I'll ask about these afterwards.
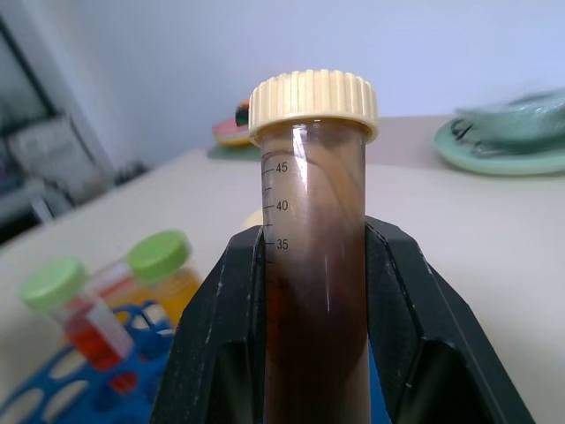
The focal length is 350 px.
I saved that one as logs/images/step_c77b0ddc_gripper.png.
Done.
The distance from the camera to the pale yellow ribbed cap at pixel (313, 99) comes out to 8.1 centimetres.
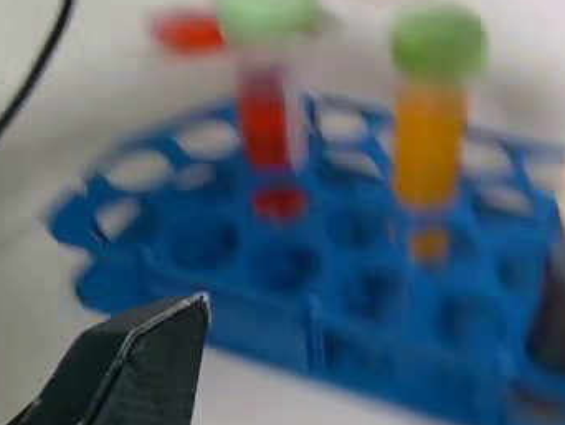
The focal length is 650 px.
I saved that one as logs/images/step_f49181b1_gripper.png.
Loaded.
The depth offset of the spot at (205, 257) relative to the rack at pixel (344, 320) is 3.8 centimetres.
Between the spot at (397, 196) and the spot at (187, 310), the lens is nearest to the spot at (187, 310).
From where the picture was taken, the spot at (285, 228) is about 26.3 centimetres away.
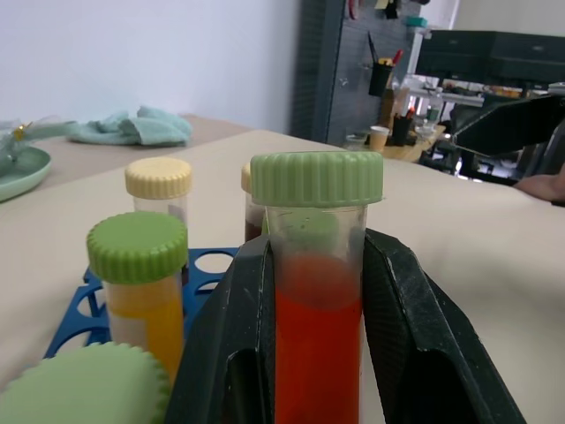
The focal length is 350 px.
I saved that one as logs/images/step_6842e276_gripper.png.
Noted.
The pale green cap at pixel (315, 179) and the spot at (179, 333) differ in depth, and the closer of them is the pale green cap at pixel (315, 179).
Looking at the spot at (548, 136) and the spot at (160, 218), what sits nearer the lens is the spot at (160, 218).
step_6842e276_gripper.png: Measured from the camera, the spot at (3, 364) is 19.4 centimetres away.
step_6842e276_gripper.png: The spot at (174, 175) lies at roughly 17.7 centimetres from the camera.
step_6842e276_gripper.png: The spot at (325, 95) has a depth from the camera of 110.2 centimetres.
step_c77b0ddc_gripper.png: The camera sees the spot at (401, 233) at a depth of 8.3 centimetres.
